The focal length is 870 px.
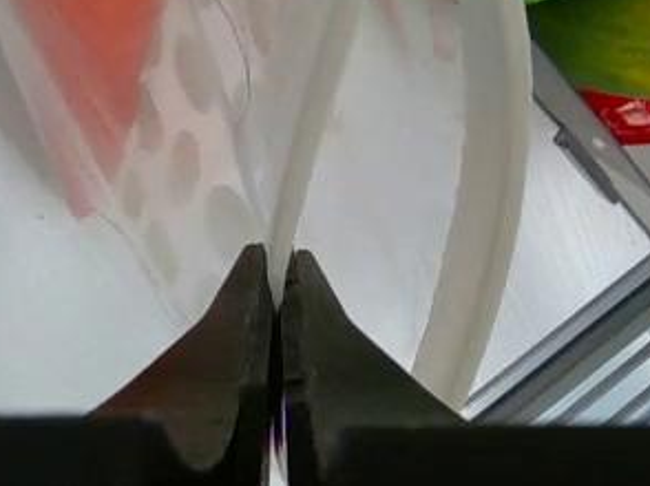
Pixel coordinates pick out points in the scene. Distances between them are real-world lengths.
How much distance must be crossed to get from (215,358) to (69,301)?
24.6 cm

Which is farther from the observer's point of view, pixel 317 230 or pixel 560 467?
pixel 317 230

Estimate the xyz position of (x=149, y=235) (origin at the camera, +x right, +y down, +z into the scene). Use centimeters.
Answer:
(-6.5, -0.3, 31.9)

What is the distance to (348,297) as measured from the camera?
0.38 meters

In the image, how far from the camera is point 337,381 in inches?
3.55

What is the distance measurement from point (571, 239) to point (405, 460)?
0.41 m

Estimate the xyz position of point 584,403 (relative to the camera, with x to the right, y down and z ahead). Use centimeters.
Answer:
(14.0, 8.5, 48.0)

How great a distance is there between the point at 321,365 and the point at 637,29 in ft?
0.68

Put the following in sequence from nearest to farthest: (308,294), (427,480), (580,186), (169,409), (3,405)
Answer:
(427,480), (169,409), (308,294), (3,405), (580,186)

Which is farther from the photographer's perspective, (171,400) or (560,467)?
(171,400)

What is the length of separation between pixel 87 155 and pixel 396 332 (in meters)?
0.17

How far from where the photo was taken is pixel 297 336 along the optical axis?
10.4cm

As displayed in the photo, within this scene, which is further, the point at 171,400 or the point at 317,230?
the point at 317,230

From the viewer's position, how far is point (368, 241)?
37.2cm

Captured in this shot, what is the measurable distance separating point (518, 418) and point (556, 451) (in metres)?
0.45

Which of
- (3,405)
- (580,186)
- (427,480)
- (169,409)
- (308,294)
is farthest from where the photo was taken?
(580,186)

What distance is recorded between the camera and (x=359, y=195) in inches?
14.13

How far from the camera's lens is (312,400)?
85 millimetres

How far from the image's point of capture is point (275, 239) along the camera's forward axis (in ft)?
0.46

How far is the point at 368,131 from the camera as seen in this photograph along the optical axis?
1.140 feet

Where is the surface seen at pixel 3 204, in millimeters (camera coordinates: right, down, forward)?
(-113, -14, 299)

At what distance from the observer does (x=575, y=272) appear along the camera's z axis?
436 millimetres

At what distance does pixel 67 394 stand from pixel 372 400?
0.932 ft
